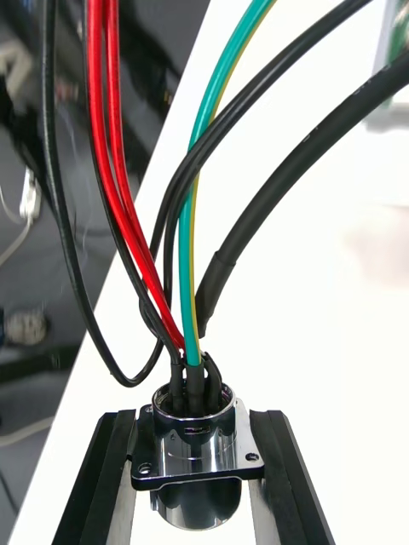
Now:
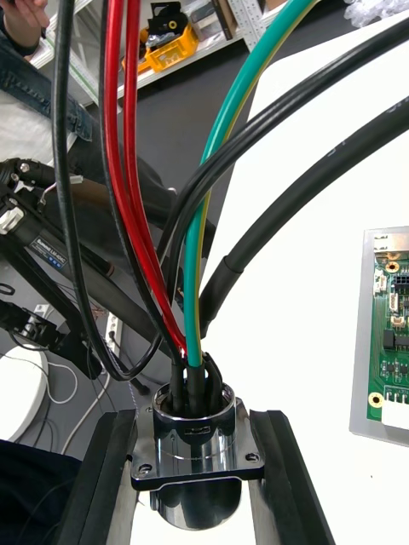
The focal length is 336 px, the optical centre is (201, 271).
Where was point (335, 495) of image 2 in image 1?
[300, 232]
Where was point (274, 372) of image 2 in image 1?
[257, 150]
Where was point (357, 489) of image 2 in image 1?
[318, 227]
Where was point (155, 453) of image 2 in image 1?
moved
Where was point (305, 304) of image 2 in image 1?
[291, 97]
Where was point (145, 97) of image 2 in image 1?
out of view
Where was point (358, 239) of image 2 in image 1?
[347, 45]
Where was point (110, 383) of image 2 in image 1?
[29, 230]
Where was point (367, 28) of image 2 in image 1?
out of view
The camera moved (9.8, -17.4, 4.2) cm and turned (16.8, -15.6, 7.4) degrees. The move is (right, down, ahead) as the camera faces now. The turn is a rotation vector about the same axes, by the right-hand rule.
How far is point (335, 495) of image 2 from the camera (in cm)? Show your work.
Match in image 1: (300, 232)
Lens distortion: too large to triangulate
Depth by eye ≈ 32.2 cm
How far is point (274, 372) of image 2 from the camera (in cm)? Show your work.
Match in image 1: (257, 150)
Lens distortion: small
Without the rotation = (257, 150) rotated by (-16.8, 15.6, -7.4) degrees = (341, 236)
Disparity in y = 236 − 372 = -136 px
Pixels from centre = 236 − 271 = -35 px
Depth = (focal length × move down − pixels from centre × move ahead) ÷ disparity = (336 × (-17.4) − (-35) × 4.2) ÷ (-136) = (-5846.4 − (-147)) ÷ (-136) = -5699.4 ÷ (-136) = 41.9 cm
